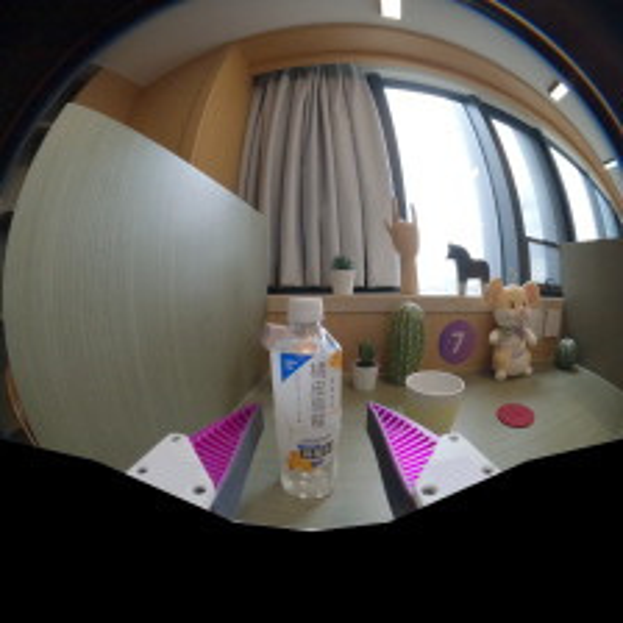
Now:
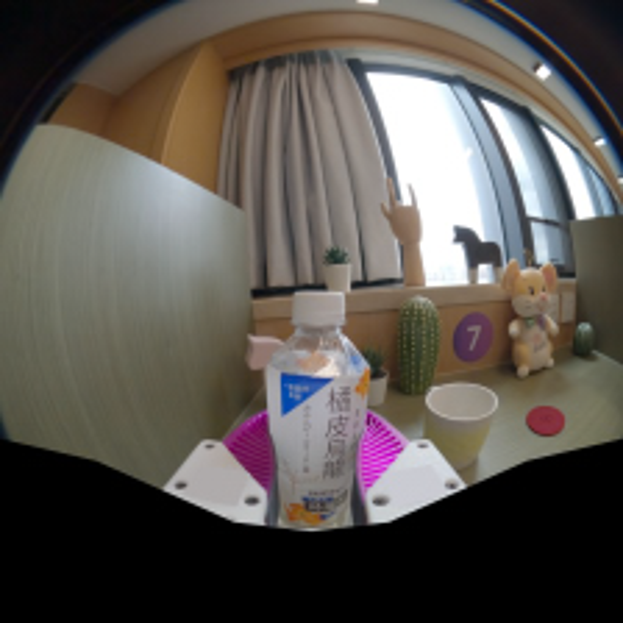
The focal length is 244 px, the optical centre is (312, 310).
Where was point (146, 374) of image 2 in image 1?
[188, 341]
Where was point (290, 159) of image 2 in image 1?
[307, 171]
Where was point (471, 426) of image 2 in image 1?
[439, 402]
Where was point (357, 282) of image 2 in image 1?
[359, 287]
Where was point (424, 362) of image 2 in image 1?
[409, 358]
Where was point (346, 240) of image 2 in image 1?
[352, 249]
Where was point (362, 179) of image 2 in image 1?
[371, 194]
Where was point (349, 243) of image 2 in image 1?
[354, 252]
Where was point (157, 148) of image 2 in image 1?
[187, 147]
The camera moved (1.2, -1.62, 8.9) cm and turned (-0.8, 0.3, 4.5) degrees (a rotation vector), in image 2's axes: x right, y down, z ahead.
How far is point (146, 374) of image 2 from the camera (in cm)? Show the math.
Match in image 1: (188, 341)
Lens distortion: too large to triangulate
Depth by eye ≈ 20.4 cm
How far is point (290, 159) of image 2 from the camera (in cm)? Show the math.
Match in image 1: (307, 171)
Lens distortion: too large to triangulate
Depth by eye ≈ 73.9 cm
